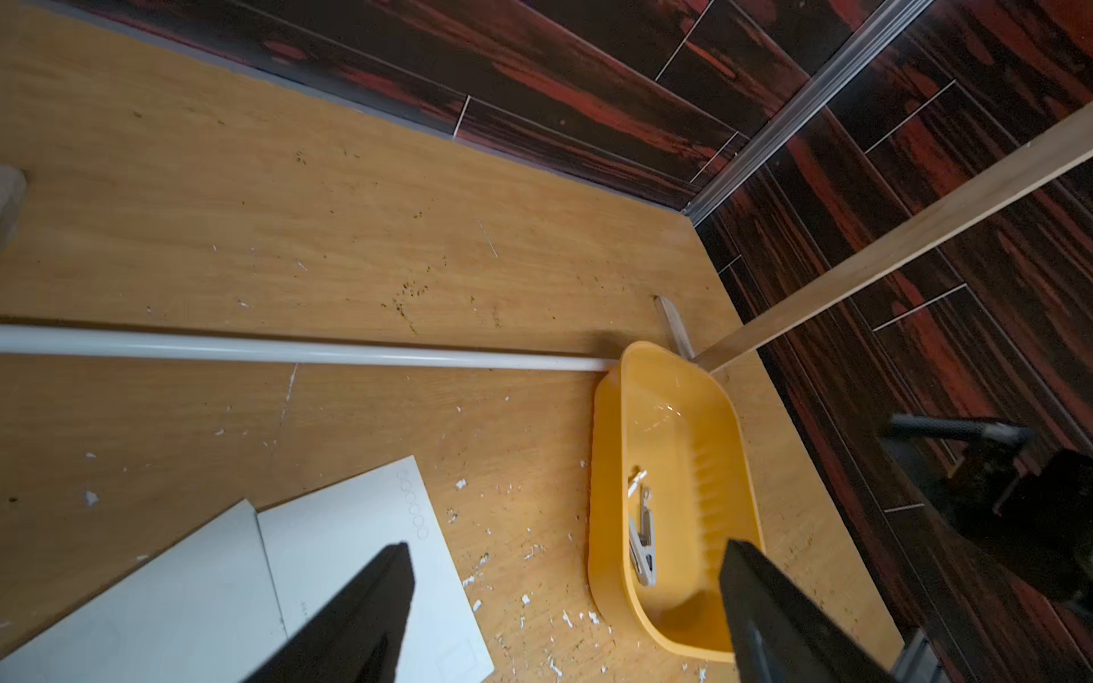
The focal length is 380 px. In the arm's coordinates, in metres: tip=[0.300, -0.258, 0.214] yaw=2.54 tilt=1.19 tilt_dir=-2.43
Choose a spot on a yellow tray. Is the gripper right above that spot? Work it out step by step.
Yellow tray: at (666, 425)
Where the gripper would land: (378, 615)
Error right in the image ≈ 0.263 m
Error up in the image ≈ 0.179 m
Image right, in the arm's axes = (cos(yaw), sin(yaw)) = (cos(2.54), sin(2.54)) = (-0.824, 0.566)
Image up, in the arm's axes = (-sin(yaw), cos(yaw)) = (-0.566, -0.824)
Move = error right × image right + error up × image up = 0.263 × (-0.824, 0.566) + 0.179 × (-0.566, -0.824) = (-0.318, 0.001) m
Goal = tip + move = (0.300, -0.258) + (-0.318, 0.001) = (-0.018, -0.257) m
Distance to move = √((-0.318)² + 0.001²) = 0.318 m
Lined up (within 0.02 m)? 0.318 ≥ 0.02, so no
